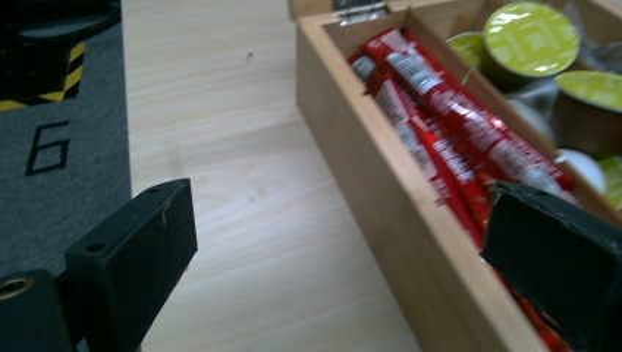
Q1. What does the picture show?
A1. A gripper is held over a pale wooden table beside an open wooden box holding red stick packets and capsules with yellow-green lids.

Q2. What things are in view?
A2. Wooden box, red packets, capsules, table, grey floor, gripper fingers

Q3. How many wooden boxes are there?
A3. There is one wooden box.

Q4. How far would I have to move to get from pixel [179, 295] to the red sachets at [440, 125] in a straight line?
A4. Around 0.172 m.

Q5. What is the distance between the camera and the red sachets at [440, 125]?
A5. Around 0.160 m.

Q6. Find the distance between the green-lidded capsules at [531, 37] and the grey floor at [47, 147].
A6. Around 1.254 m.

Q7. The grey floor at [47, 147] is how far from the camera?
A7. Around 0.994 m.

